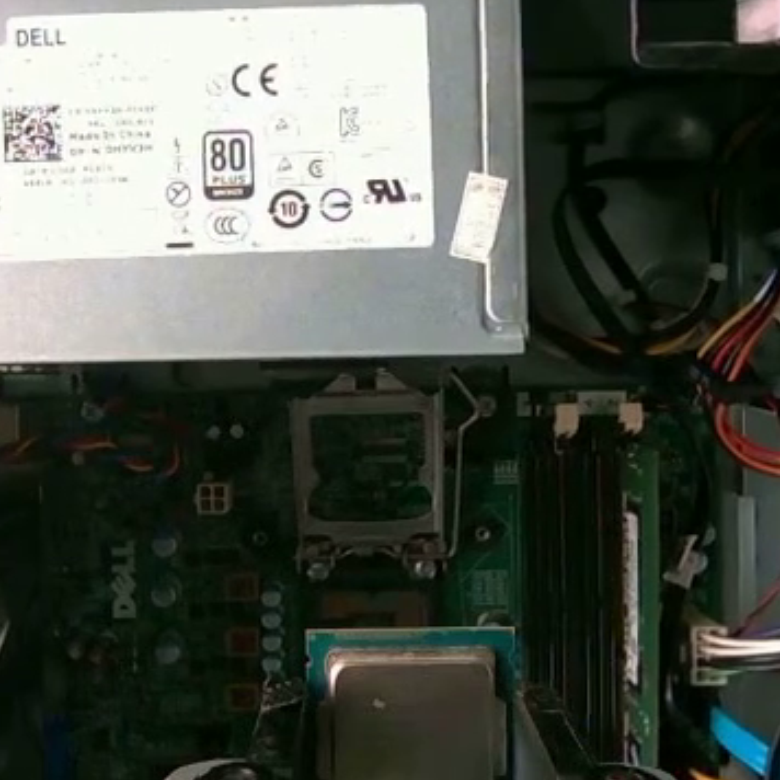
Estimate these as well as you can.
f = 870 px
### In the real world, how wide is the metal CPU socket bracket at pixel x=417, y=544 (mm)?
around 50 millimetres

